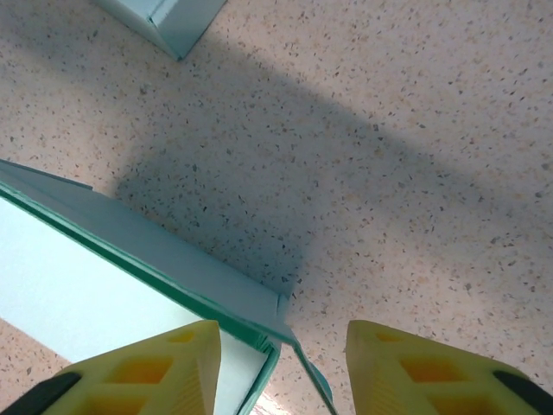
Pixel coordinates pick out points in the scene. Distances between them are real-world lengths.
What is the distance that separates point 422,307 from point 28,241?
202mm

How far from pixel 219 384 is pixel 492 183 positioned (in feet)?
0.620

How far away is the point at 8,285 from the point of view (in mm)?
119

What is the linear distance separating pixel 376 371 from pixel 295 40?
0.724ft

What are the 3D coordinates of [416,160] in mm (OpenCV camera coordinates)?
(86, -32, 211)

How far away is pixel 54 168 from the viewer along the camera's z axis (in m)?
0.254

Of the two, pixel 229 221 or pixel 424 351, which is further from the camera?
pixel 229 221

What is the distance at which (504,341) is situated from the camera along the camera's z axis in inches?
7.67

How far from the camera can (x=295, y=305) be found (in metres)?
0.216

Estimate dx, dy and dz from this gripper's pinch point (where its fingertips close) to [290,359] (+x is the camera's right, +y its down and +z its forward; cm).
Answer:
(0.7, 6.0, 12.1)

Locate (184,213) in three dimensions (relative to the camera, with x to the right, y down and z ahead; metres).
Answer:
(-0.064, 0.002, 0.234)

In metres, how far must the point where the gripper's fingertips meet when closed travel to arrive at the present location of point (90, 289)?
0.073

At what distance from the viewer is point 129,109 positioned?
0.811ft

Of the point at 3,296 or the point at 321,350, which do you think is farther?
the point at 321,350

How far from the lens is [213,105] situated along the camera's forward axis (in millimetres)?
236

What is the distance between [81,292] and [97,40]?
222 millimetres

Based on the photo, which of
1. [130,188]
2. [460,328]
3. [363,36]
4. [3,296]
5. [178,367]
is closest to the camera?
[178,367]

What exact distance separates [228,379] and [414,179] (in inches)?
6.29

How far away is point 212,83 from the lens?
0.779 ft

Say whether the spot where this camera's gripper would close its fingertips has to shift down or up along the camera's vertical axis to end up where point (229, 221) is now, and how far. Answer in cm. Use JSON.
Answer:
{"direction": "up", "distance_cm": 2.7}

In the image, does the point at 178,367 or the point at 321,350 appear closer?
the point at 178,367

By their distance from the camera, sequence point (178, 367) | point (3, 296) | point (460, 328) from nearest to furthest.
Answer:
point (178, 367) < point (3, 296) < point (460, 328)

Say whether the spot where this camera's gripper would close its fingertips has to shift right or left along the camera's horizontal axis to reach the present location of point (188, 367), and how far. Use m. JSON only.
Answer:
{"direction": "left", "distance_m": 0.019}

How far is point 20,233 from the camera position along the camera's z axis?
0.121 metres

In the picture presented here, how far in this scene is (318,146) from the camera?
0.222m

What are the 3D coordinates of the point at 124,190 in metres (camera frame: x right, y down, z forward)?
(-0.110, -0.015, 0.243)

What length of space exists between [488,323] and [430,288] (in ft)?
0.123
